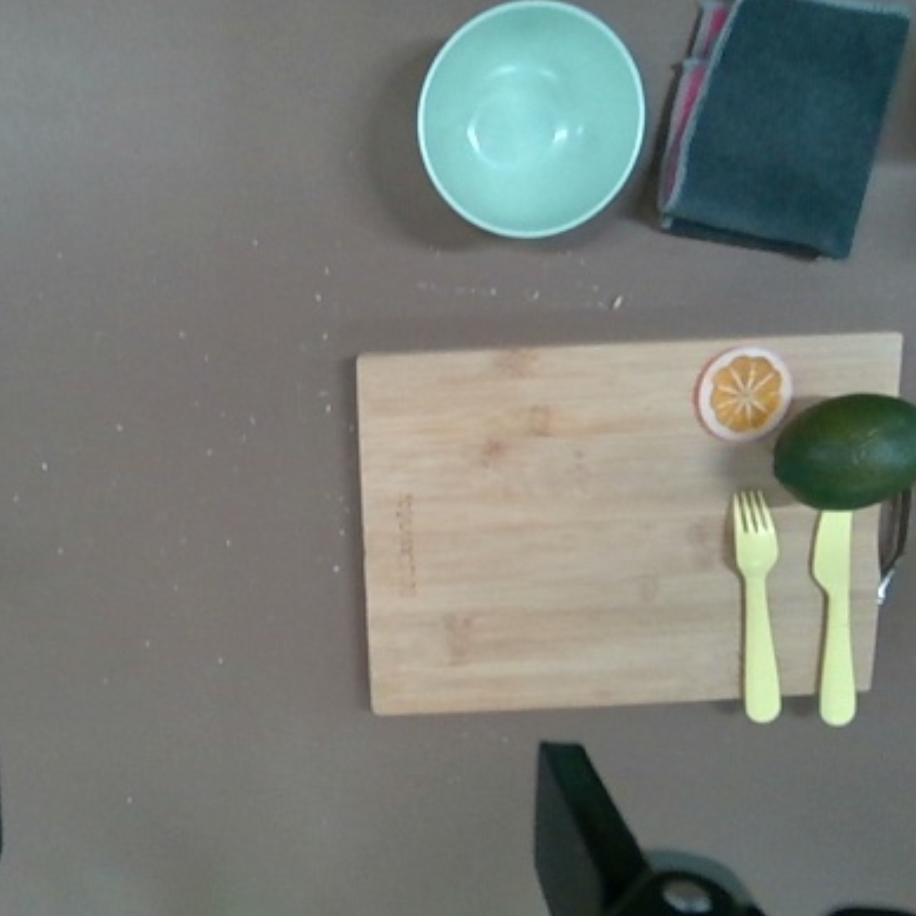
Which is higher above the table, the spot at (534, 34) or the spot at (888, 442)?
spot at (888, 442)
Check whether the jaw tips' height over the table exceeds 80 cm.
no
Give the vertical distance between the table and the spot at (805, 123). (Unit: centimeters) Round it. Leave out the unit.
2
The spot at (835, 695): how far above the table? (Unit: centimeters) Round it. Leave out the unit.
2
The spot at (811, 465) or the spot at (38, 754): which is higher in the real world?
spot at (811, 465)
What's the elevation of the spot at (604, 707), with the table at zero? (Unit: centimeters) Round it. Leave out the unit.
0
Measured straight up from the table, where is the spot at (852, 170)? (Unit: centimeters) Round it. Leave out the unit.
2
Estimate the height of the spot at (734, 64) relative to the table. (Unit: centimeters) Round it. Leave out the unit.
2
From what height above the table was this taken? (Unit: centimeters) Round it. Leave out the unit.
55
